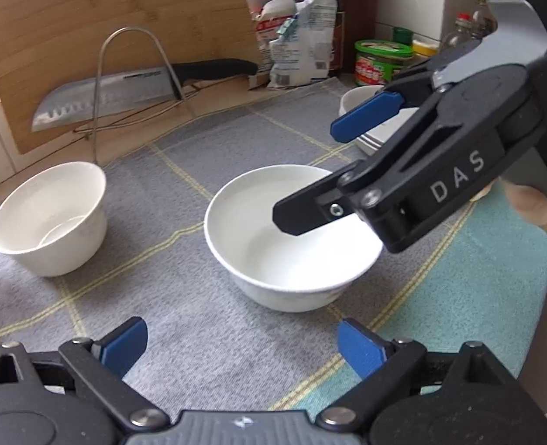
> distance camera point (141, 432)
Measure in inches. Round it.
About 2 inches
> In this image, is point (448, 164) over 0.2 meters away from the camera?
No
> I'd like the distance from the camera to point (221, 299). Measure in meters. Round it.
About 0.22 meters
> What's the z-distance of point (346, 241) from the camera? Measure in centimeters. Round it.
About 22 centimeters
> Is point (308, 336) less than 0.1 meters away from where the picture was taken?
No
